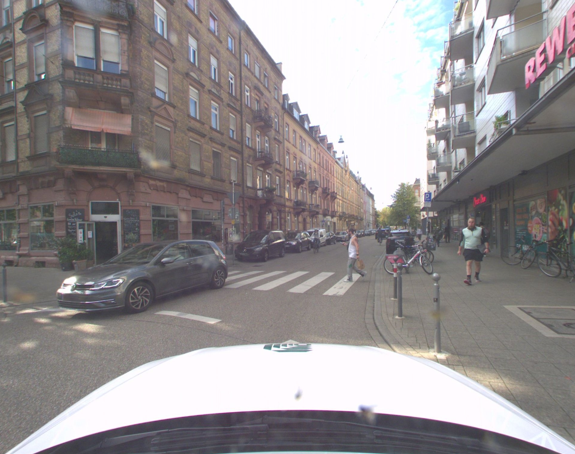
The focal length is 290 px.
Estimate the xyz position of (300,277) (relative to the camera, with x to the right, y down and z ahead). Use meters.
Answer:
(0.43, 1.71, 9.98)

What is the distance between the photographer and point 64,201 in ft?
43.0

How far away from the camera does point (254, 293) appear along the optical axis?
7403 millimetres

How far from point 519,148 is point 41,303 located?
1298 cm

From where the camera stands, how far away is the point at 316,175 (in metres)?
45.8

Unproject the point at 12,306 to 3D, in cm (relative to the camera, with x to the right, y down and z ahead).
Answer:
(-670, 192, 699)

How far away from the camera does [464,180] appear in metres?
13.3

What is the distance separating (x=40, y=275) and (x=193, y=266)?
8266 mm

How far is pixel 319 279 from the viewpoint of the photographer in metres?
9.51

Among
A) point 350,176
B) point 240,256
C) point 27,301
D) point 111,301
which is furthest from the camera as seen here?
point 350,176

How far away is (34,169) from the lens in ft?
45.3

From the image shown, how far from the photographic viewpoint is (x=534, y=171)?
10.2 m

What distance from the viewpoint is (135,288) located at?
226 inches

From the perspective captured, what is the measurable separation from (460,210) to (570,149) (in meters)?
16.1

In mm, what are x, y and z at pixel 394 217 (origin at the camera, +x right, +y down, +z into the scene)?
(29021, -2348, 79936)

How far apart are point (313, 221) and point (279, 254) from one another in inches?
991

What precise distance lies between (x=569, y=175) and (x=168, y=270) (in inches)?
424

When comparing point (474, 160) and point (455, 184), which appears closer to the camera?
point (474, 160)

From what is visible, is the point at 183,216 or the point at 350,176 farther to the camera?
the point at 350,176

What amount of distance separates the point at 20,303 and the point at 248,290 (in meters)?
5.69

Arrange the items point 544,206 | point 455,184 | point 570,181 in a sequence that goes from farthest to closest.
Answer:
point 455,184, point 544,206, point 570,181

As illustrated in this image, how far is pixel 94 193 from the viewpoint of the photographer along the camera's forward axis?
1379 centimetres
